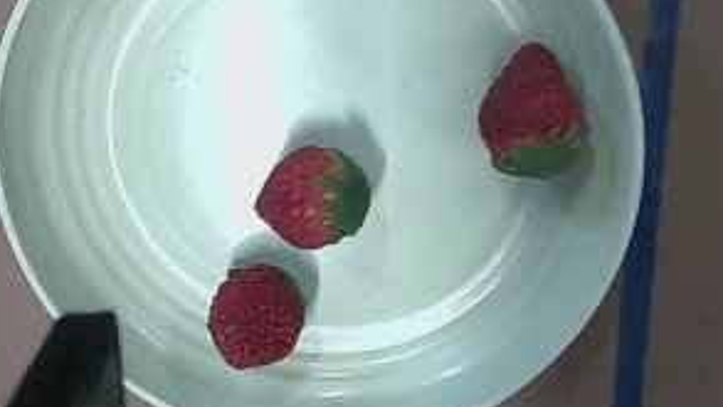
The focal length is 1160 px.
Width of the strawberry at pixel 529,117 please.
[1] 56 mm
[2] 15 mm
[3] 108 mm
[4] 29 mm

[4]

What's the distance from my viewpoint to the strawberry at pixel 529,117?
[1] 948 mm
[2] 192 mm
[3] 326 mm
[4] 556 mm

[3]

